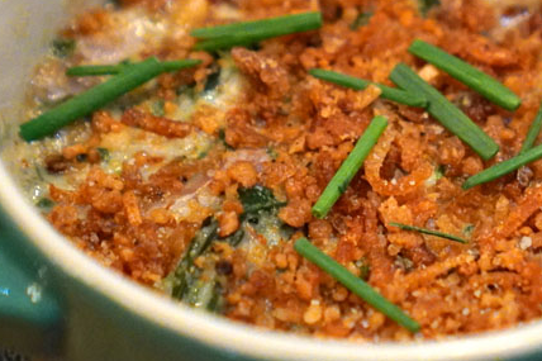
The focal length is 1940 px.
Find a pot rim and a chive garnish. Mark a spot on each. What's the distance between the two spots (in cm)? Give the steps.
Pot rim: at (376, 354), depth ≈ 21.0 cm
Chive garnish: at (98, 95), depth ≈ 26.9 cm
Gap in the image plane ≈ 5.1 cm
Depth gap = 26.9 - 21.0 = 5.9 cm
Straight-line distance = √(gap in the image plane² + depth gap²) = √(5.1² + 5.9²) = 7.8 cm
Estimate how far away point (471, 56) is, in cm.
28.1
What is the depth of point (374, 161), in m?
0.262
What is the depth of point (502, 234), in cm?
25.3
